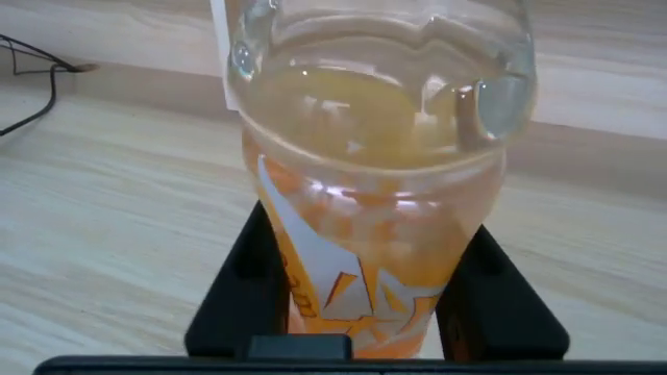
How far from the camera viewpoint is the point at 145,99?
47.4 cm

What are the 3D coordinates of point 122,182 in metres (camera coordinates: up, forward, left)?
(0.002, 0.309, 0.192)

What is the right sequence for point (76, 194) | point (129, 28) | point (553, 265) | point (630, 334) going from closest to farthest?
point (630, 334) → point (553, 265) → point (76, 194) → point (129, 28)

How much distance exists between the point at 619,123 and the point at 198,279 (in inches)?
16.38

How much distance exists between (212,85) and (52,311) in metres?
0.37

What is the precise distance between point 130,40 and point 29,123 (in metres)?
0.20

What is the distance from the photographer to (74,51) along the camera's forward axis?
58.6 cm

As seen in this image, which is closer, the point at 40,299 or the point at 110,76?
the point at 40,299

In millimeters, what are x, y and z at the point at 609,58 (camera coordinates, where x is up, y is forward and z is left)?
(118, 325, -255)

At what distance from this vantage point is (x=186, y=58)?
521 mm

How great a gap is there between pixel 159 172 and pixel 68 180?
7.9 centimetres

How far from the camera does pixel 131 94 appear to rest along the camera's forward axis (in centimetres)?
49.2

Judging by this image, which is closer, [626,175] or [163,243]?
[163,243]

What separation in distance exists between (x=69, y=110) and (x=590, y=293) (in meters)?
0.58

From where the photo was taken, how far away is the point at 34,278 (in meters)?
0.22

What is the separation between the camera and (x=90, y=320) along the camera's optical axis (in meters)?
0.20

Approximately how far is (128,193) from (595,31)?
1.447 ft

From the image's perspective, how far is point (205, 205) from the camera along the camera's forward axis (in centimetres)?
28.2

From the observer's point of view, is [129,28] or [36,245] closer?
[36,245]

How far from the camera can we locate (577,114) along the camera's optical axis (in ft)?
1.18

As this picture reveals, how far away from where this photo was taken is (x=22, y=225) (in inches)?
10.28

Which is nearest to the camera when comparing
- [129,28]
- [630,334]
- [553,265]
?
[630,334]

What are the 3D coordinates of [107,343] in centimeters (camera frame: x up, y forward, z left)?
(-8.6, 18.5, 12.3)
